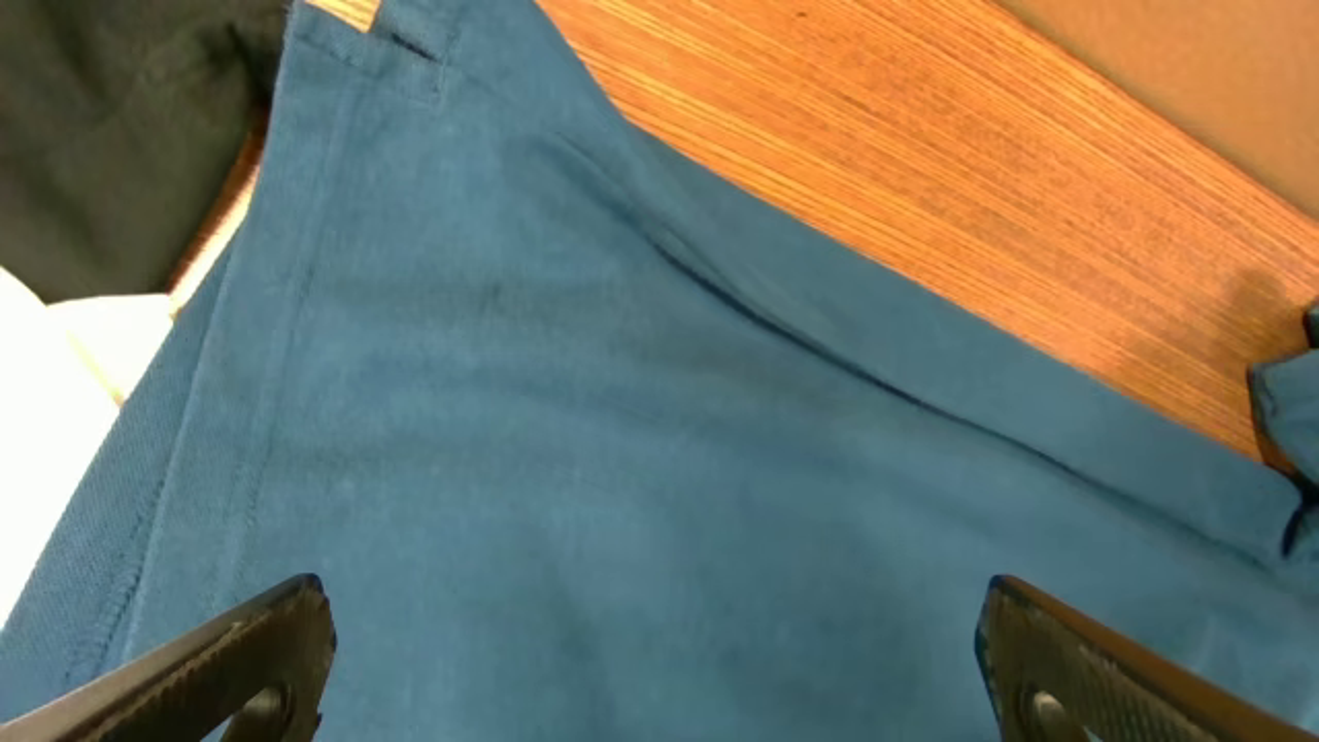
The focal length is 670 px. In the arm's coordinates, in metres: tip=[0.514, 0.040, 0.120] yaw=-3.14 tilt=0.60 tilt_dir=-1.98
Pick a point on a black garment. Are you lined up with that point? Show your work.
Black garment: pixel (134, 75)
Spot straight below the gripper: (552, 506)
Gap right in the picture ~ -0.118 m
Gap up in the picture ~ 0.118 m
Picture right, in the arm's axes = (cos(yaw), sin(yaw)) = (cos(-3.14), sin(-3.14)) = (-1.000, -0.002)
Picture up, in the arm's axes = (-sin(yaw), cos(yaw)) = (0.002, -1.000)
Move = gap right * picture right + gap up * picture up = -0.118 * (-1.000, -0.002) + 0.118 * (0.002, -1.000) = (0.118, -0.118) m
Target = tip + move = (0.514, 0.040) + (0.118, -0.118) = (0.632, -0.078) m
Length of the move = sqrt(0.118**2 + (-0.118)**2) = 0.167 m
Lined up (within 0.02 m)? 0.167 >= 0.02, so no
